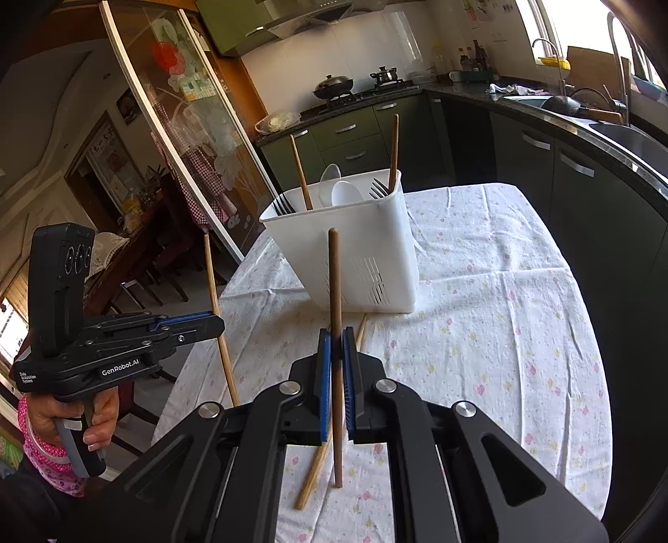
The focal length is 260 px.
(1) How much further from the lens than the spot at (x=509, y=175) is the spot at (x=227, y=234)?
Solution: ~45.1cm.
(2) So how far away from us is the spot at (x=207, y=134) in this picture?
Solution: ~119.0cm.
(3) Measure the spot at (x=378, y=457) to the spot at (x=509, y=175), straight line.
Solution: ~102.6cm.
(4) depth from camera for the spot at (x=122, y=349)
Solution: ~11.3cm.
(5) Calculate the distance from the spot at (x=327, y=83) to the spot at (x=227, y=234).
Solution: ~132.5cm.
